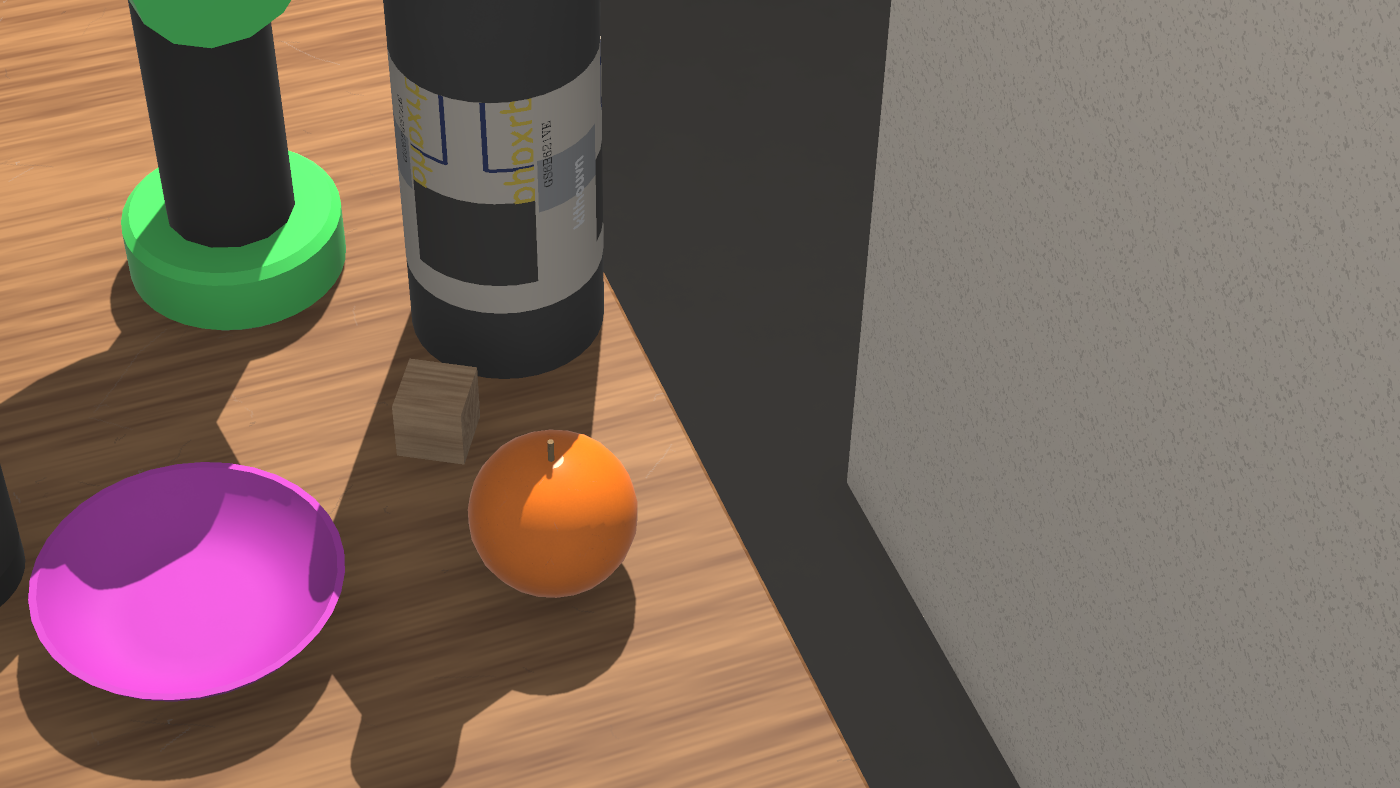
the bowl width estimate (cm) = 12
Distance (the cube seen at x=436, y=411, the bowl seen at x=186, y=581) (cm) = 12
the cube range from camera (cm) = 100
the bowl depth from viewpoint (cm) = 97
